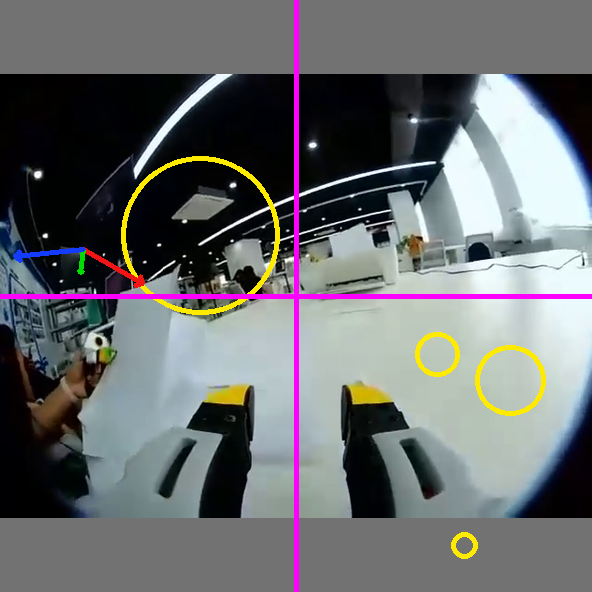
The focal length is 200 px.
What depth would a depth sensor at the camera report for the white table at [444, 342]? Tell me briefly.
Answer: Somewhere near 7.8 inches.
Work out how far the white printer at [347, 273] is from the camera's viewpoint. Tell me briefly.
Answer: 30.3 inches from the camera.
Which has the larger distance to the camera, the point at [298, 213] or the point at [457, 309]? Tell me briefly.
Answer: Farther: the point at [298, 213]
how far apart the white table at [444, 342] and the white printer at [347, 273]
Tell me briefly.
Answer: approx 23.4 inches
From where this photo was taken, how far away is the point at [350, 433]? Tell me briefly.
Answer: About 2.5 inches.
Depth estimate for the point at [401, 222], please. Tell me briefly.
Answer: Around 179.3 inches.
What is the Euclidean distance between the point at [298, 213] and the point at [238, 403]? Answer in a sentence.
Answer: It's about 229.9 inches.
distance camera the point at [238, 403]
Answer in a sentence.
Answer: The depth is 3.3 inches.
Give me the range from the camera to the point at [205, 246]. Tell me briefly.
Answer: Looks like 196.2 inches.
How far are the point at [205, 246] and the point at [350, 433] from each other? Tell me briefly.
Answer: ~228.1 inches
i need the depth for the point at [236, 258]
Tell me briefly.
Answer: Looks like 201.7 inches.
